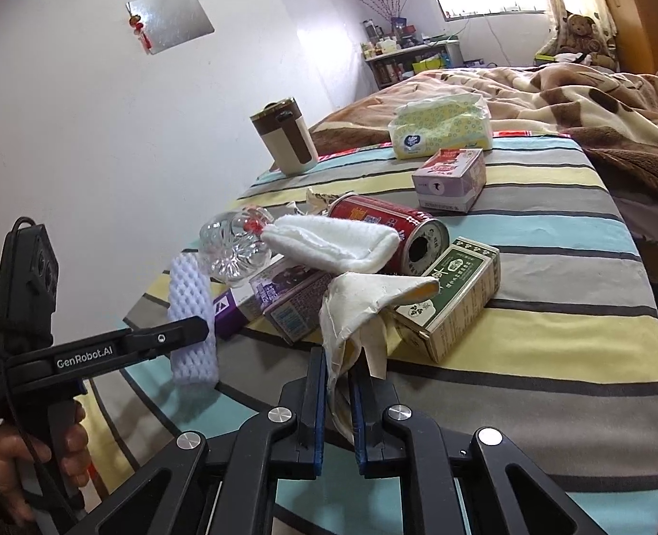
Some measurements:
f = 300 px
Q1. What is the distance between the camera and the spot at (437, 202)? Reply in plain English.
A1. The depth of the spot at (437, 202) is 9.9 inches.

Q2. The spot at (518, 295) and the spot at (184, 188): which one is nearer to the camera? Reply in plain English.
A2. Looking at the spot at (518, 295) and the spot at (184, 188), the camera sits closer to the spot at (518, 295).

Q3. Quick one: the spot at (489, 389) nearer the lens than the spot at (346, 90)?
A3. Yes

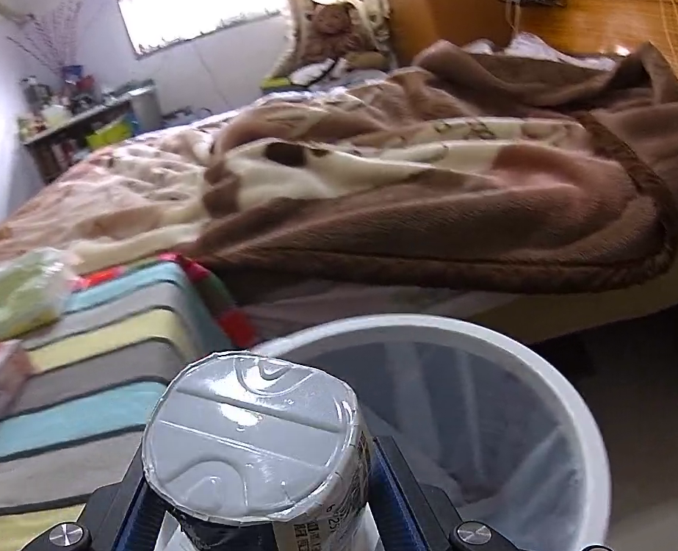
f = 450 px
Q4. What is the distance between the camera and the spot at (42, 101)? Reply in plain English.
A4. The depth of the spot at (42, 101) is 84.9 inches.

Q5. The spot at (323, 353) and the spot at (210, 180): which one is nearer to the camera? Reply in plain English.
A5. Looking at the spot at (323, 353) and the spot at (210, 180), the camera sits closer to the spot at (323, 353).

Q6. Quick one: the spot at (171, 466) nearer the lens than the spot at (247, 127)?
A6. Yes

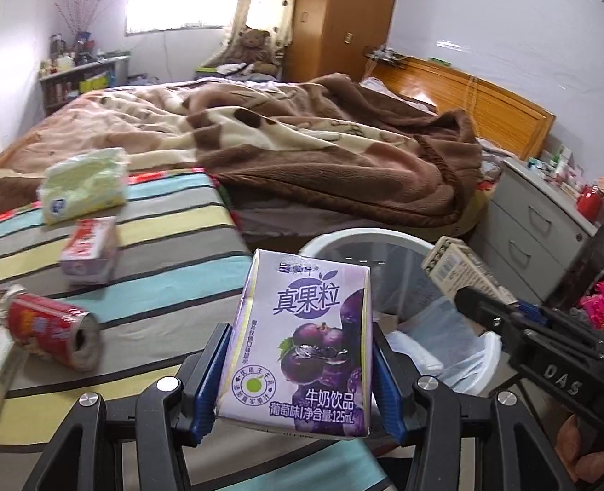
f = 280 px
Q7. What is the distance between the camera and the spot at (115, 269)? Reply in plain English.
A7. The depth of the spot at (115, 269) is 9.8 inches.

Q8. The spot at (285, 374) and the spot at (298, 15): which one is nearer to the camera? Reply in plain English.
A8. Looking at the spot at (285, 374) and the spot at (298, 15), the camera sits closer to the spot at (285, 374).

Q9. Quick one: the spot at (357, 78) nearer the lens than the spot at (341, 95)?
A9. No

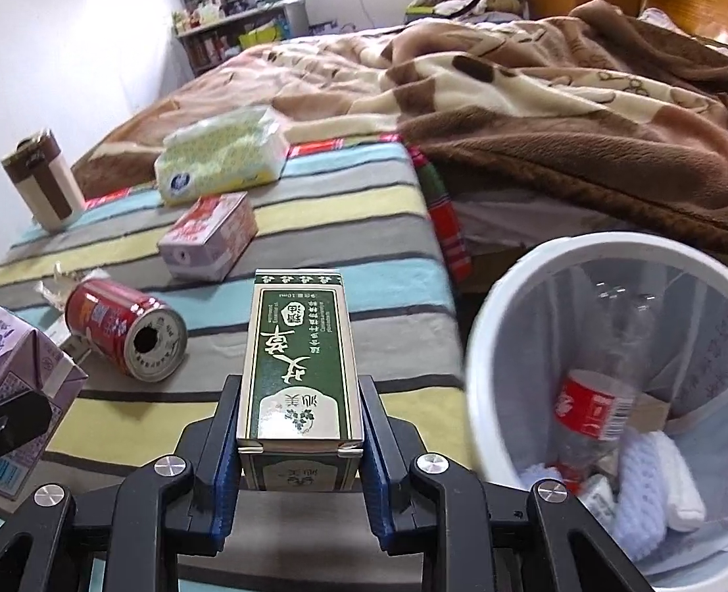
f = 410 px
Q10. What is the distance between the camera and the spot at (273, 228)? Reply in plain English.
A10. The depth of the spot at (273, 228) is 13.0 inches.

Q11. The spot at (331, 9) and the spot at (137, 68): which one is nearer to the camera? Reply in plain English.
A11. Looking at the spot at (331, 9) and the spot at (137, 68), the camera sits closer to the spot at (137, 68).

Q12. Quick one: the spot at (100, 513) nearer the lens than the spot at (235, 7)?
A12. Yes

